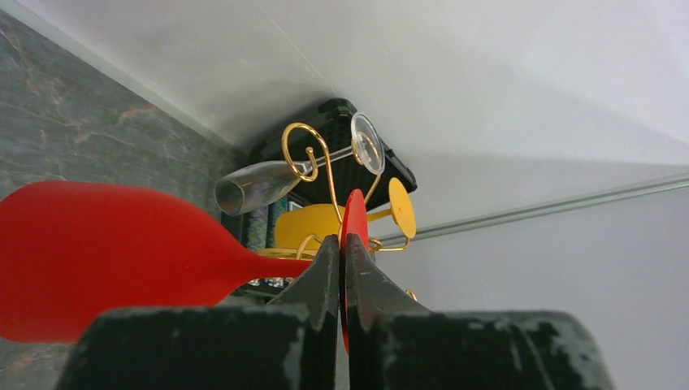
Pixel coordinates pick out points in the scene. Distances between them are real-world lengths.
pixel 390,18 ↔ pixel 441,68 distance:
5.0 inches
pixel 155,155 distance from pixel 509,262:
35.2 inches
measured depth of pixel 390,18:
18.6 inches
